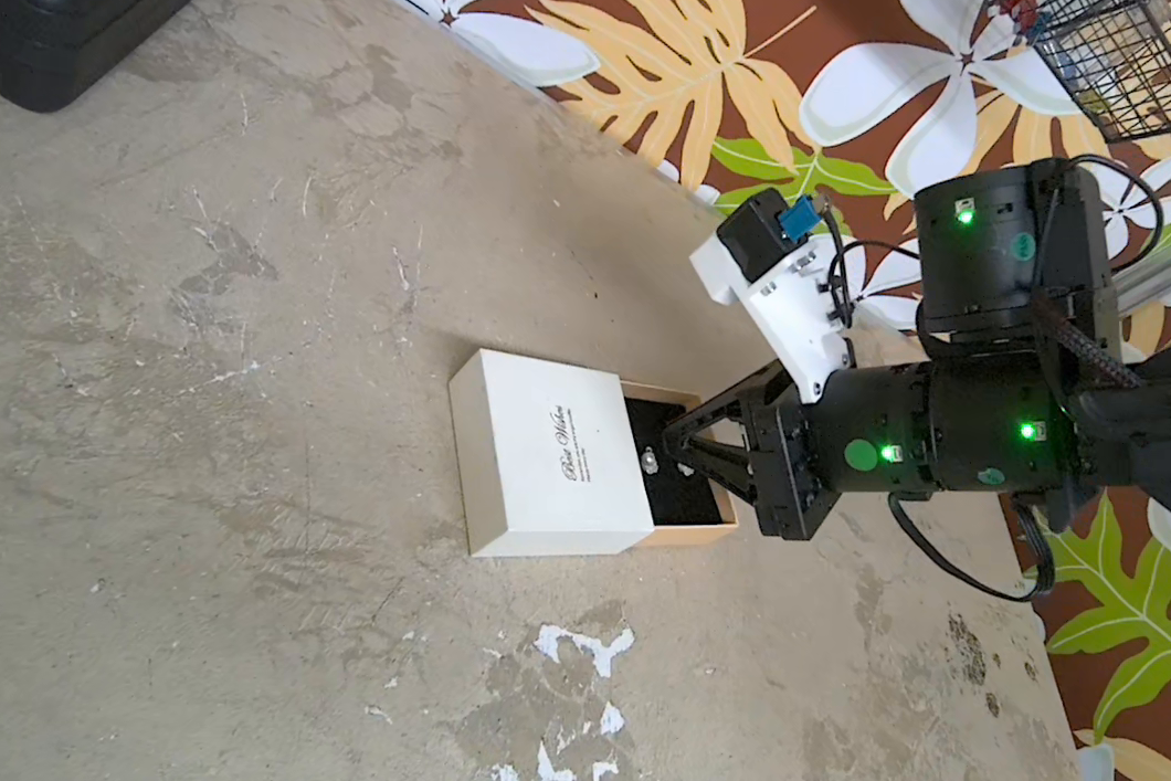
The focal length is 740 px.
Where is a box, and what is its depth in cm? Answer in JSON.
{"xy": [551, 475], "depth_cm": 36.8}
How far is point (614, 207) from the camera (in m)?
0.572
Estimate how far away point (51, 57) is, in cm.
29.1
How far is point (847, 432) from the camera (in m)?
0.342
